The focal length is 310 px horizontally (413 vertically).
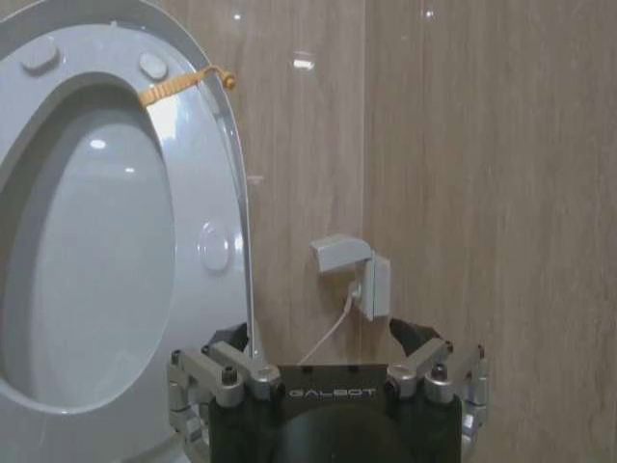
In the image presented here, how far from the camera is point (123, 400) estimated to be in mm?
319

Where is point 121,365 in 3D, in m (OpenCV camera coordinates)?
(-0.236, 0.119, 0.391)

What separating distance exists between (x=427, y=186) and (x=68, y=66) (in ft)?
1.75

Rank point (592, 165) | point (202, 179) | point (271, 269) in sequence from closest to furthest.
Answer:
point (592, 165) < point (202, 179) < point (271, 269)

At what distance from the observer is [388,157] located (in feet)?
2.22

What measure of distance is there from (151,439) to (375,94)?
676 millimetres

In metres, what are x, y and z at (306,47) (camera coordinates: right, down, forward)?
(-0.012, -0.338, 0.743)

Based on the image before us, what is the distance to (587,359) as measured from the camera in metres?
0.28

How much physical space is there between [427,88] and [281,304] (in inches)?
17.41

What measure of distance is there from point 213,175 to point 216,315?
0.13 meters

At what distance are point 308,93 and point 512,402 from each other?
60.0 cm

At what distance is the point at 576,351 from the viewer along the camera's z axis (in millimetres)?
292

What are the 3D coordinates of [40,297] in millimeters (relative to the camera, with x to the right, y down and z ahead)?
(-331, 54, 384)

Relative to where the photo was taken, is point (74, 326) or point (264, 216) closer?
point (74, 326)

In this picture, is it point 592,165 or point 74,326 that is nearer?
point 592,165

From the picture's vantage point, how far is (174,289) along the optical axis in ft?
1.14

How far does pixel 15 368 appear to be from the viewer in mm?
360

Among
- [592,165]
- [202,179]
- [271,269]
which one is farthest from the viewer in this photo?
[271,269]

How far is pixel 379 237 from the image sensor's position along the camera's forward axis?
2.336ft

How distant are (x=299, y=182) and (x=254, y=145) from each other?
0.389 ft

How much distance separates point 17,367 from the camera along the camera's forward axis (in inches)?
14.22

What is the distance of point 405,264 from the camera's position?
1.978ft
